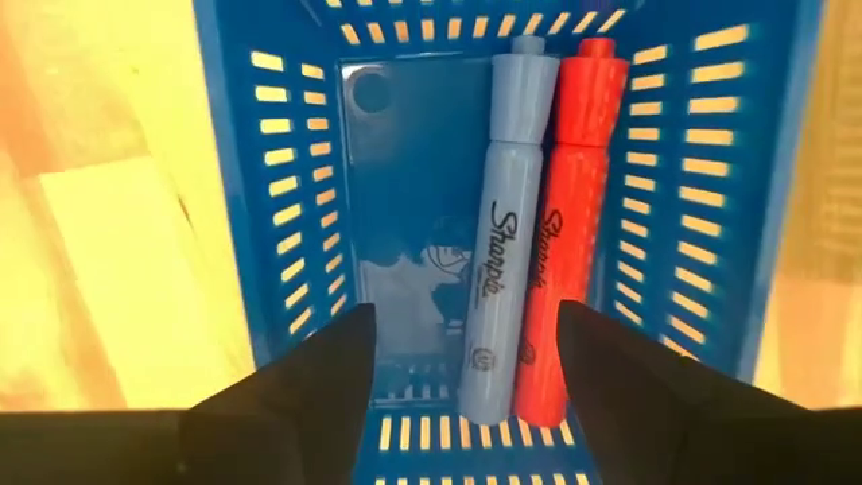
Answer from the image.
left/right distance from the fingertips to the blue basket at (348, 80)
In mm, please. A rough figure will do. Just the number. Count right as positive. -35
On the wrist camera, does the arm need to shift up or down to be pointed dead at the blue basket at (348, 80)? up
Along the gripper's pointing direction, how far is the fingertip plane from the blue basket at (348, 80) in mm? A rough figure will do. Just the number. 48
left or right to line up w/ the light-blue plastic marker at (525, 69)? right
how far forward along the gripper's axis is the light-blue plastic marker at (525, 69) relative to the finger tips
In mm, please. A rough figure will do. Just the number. 31
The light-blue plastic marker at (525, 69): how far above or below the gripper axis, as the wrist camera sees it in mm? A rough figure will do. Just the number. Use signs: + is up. 59
